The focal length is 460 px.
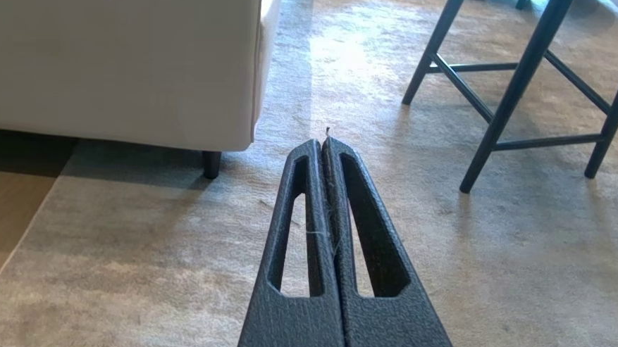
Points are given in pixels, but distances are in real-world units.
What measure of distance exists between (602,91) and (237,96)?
1.332m

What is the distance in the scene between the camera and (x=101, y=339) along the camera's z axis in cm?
75.6

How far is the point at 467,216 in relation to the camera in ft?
3.505

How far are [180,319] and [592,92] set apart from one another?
44.22 inches

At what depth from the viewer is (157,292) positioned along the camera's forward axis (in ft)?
2.732

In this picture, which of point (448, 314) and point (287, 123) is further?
point (287, 123)

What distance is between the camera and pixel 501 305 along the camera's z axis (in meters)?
0.908

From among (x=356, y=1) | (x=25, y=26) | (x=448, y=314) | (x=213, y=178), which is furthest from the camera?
(x=356, y=1)

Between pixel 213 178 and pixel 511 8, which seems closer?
pixel 213 178

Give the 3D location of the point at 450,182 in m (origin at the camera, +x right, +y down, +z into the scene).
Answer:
(0.351, 0.023, 1.146)

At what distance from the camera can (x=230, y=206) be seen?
100.4 cm

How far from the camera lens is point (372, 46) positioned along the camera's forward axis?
160.4 centimetres

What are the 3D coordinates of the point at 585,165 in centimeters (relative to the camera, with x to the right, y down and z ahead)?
(75.0, -2.1, 126.4)

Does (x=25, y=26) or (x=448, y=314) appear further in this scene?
(x=448, y=314)

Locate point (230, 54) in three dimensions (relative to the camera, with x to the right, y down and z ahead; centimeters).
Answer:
(-13.4, -20.3, 77.0)

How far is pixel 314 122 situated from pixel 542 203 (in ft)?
1.989

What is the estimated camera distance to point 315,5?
1.784 metres

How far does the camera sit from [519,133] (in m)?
1.328

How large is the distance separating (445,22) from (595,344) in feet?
2.608

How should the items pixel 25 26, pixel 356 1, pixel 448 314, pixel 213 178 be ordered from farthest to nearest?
pixel 356 1 → pixel 213 178 → pixel 448 314 → pixel 25 26

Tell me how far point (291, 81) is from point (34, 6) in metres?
0.779

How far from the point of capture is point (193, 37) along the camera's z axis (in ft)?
2.451

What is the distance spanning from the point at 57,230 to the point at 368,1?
4.828 ft
